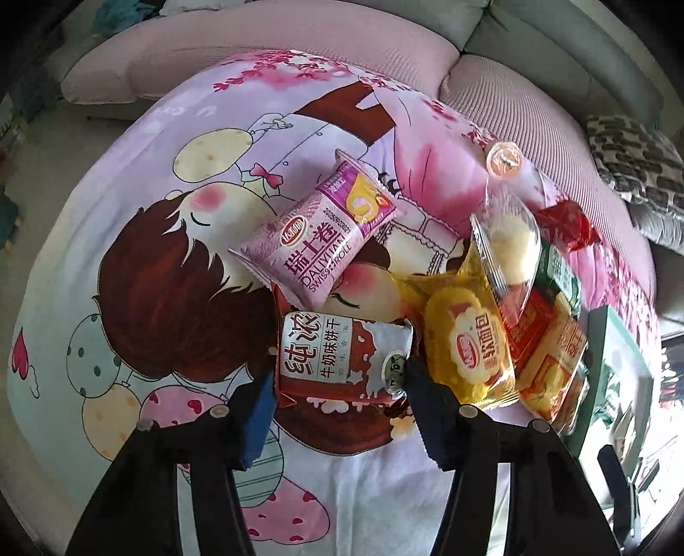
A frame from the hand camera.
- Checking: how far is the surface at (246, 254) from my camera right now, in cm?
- ~14.0 centimetres
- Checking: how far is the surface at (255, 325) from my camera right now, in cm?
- ~15.4 centimetres
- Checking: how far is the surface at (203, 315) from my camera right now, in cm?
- ~14.7 centimetres
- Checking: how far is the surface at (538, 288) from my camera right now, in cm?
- ~18.8 centimetres
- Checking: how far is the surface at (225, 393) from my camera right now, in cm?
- ~13.9 centimetres
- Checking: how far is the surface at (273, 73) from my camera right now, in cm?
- ~21.9 centimetres
